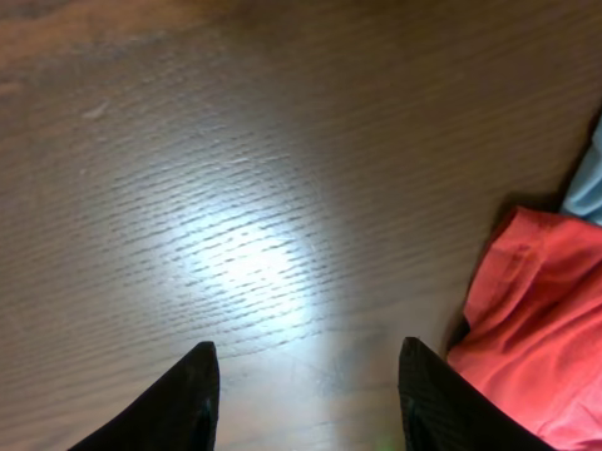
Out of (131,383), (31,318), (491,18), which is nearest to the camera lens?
(491,18)

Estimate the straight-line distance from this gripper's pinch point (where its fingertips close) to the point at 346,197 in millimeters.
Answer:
112

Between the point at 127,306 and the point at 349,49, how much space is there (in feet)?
0.53

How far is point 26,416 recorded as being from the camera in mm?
236

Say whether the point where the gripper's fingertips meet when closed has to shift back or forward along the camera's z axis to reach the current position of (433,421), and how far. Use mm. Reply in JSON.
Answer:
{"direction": "back", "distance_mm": 23}

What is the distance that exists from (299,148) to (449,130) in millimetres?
70

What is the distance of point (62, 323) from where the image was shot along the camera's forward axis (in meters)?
0.21

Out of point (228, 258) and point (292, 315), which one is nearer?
point (228, 258)

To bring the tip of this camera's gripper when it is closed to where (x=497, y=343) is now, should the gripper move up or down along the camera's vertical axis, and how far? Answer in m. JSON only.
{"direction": "down", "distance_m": 0.029}

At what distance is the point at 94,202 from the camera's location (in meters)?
0.18

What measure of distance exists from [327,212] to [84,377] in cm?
16.5

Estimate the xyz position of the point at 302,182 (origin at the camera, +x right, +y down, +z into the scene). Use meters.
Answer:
(0.001, -0.020, 0.188)

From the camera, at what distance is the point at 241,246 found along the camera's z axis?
7.88 inches

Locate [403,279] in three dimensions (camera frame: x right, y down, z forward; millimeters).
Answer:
(56, 30, 221)

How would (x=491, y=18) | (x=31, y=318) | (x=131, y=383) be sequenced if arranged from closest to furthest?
1. (x=491, y=18)
2. (x=31, y=318)
3. (x=131, y=383)

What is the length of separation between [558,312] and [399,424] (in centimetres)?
13.4

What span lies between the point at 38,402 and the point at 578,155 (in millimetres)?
320

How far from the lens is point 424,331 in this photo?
0.24m

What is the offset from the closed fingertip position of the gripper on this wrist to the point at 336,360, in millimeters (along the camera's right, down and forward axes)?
(21, 46, 149)

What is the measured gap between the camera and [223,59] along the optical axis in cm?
16.0

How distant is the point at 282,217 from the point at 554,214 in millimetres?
137

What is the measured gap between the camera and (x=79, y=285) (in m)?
0.20

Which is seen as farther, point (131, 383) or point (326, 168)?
point (131, 383)

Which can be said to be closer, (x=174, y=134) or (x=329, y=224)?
(x=174, y=134)

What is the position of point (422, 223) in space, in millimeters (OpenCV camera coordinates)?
(62, -1, 206)

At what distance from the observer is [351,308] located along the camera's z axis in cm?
22.7

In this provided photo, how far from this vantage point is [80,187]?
0.18 meters
